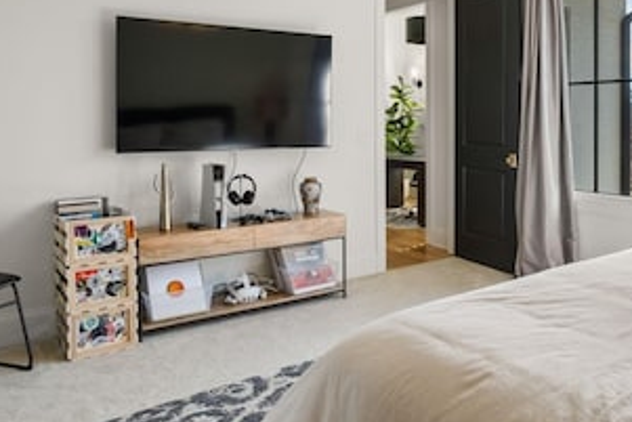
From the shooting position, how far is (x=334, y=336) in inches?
135

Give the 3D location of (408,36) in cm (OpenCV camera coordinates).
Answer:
(108, -202, 678)

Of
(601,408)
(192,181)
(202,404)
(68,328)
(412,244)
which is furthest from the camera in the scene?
(412,244)

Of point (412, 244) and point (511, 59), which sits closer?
point (511, 59)

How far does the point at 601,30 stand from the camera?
387 centimetres

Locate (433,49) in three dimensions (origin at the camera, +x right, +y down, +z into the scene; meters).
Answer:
(1.03, -1.41, 5.07)

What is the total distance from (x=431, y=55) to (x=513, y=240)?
69.6 inches

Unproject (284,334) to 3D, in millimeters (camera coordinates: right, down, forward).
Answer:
(-144, 643, 3480)

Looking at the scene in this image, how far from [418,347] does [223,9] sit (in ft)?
9.75

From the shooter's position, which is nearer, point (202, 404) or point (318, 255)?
point (202, 404)

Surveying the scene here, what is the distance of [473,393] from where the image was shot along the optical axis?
3.78 ft

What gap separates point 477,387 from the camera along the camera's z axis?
1.17 metres

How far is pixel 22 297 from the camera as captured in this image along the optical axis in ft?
11.5

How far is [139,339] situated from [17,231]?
2.74 feet

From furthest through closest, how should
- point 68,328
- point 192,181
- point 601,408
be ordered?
point 192,181 → point 68,328 → point 601,408

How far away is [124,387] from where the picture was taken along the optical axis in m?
2.92

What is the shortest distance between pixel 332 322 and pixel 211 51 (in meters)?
1.73

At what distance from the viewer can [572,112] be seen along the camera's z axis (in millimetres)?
4151

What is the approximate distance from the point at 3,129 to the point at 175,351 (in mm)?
1430

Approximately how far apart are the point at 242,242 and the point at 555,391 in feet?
8.72

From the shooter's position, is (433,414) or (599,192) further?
(599,192)

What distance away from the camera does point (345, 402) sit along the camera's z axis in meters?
1.35

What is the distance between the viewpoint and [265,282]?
13.4 ft
